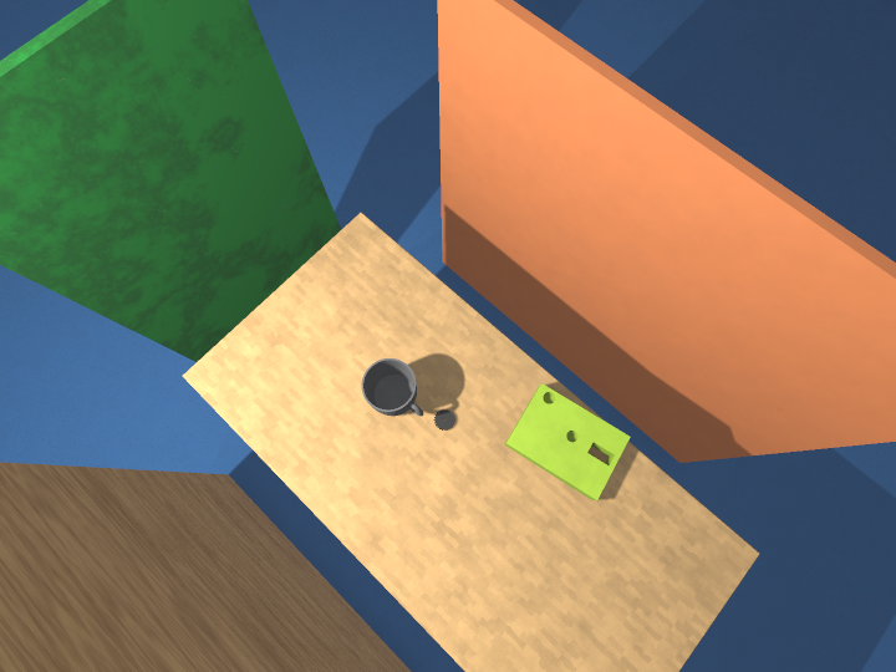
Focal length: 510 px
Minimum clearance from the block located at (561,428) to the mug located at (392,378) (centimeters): 16
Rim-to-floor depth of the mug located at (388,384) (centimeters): 10
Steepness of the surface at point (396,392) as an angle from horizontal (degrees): 0
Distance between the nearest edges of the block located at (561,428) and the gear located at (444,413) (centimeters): 10
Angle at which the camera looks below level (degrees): 73
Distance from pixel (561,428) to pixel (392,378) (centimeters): 34
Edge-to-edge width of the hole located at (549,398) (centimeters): 2
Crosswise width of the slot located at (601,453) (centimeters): 2
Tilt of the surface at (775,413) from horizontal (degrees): 90
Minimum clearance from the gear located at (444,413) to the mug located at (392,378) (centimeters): 3
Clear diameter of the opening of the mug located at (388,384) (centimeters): 9
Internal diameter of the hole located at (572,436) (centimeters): 2
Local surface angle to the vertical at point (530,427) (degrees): 90
